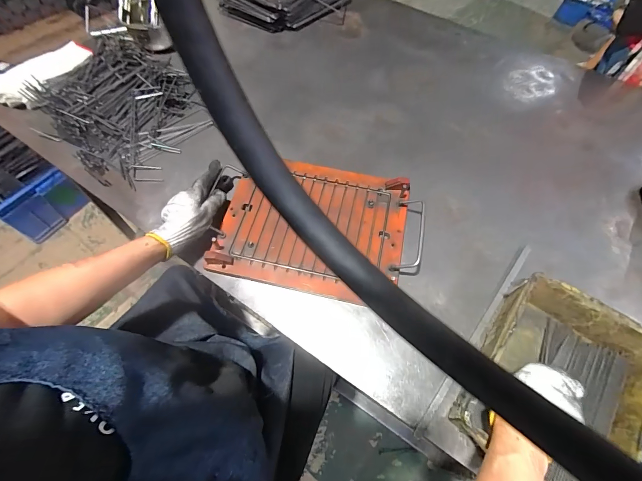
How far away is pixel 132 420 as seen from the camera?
23.5cm

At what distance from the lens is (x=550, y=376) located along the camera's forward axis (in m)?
0.389

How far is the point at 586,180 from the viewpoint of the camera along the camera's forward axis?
635 mm

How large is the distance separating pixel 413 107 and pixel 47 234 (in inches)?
56.35

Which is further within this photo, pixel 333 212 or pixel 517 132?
pixel 517 132

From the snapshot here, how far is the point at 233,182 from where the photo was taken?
0.613 m

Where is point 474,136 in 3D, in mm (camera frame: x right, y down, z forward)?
(315, -213, 668)

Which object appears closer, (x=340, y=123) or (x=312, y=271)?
(x=312, y=271)

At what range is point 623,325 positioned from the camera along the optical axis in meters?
0.428

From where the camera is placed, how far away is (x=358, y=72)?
30.00 inches

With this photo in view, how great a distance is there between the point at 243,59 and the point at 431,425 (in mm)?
836

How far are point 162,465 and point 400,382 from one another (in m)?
0.330

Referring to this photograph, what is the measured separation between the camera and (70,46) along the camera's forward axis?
76.1 cm

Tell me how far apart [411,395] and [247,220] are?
0.372m

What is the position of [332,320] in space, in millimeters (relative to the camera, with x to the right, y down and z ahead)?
(18, 123, 501)

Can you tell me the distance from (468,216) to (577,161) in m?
0.288

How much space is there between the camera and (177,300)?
64.3 centimetres

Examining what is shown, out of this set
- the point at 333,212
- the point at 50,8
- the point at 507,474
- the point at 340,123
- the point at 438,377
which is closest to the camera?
the point at 507,474

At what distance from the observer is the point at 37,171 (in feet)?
4.204

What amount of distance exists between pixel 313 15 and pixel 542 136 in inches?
25.23

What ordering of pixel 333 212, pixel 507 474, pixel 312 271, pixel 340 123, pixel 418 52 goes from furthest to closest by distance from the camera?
pixel 418 52, pixel 340 123, pixel 333 212, pixel 312 271, pixel 507 474

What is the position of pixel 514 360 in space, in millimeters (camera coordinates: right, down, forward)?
(275, 170, 464)

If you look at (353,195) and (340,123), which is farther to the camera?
(340,123)
